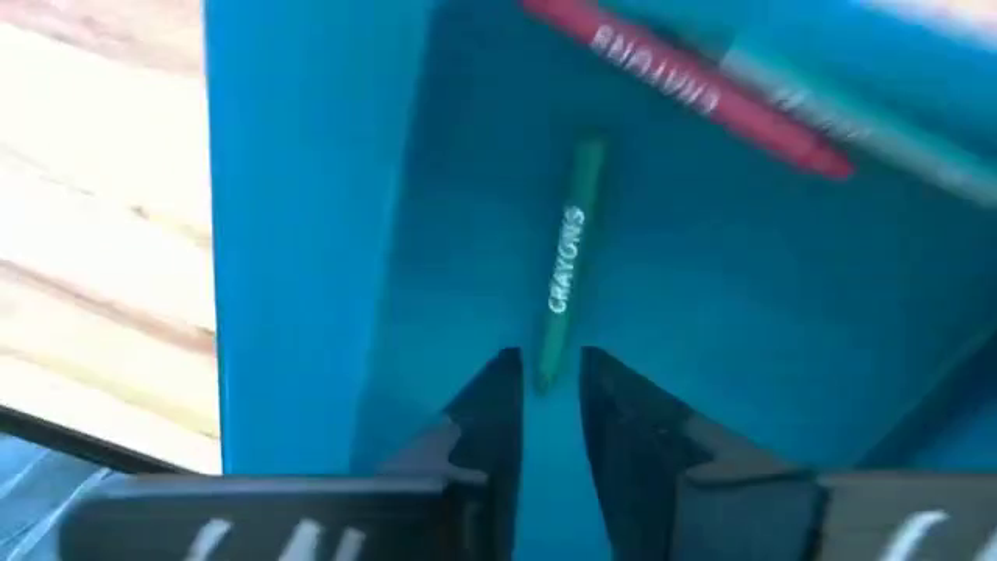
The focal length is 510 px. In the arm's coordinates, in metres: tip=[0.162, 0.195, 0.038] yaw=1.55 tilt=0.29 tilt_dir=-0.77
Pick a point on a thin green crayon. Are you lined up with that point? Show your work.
Thin green crayon: at (564, 267)
Going straight down, the gripper lands at: (577, 261)
Error right in the image: about -0.003 m
Error up in the image: about -0.002 m
Image right, in the arm's axes = (cos(yaw), sin(yaw)) = (cos(1.55), sin(1.55)) = (0.021, 1.000)
Image up, in the arm's axes = (-sin(yaw), cos(yaw)) = (-1.000, 0.021)
Move = error right * image right + error up * image up = -0.003 * (0.021, 1.000) + (-0.002) * (-1.000, 0.021) = (0.002, -0.003) m
New position = tip + move = (0.162, 0.195) + (0.002, -0.003) = (0.164, 0.192) m
Length of the move = sqrt(0.002^2 + (-0.003)^2) = 0.004 m
Lined up (within 0.02 m)? 0.004 < 0.02, so yes
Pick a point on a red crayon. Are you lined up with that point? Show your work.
Red crayon: at (703, 95)
Going straight down, the gripper lands at: (577, 261)
Error right in the image: about 0.026 m
Error up in the image: about 0.048 m
Image right, in the arm's axes = (cos(yaw), sin(yaw)) = (cos(1.55), sin(1.55)) = (0.021, 1.000)
Image up, in the arm's axes = (-sin(yaw), cos(yaw)) = (-1.000, 0.021)
Move = error right * image right + error up * image up = 0.026 * (0.021, 1.000) + 0.048 * (-1.000, 0.021) = (-0.047, 0.027) m
New position = tip + move = (0.162, 0.195) + (-0.047, 0.027) = (0.115, 0.222) m
Length of the move = sqrt((-0.047)^2 + 0.027^2) = 0.054 m
Lined up (within 0.02 m)? 0.054 >= 0.02, so no
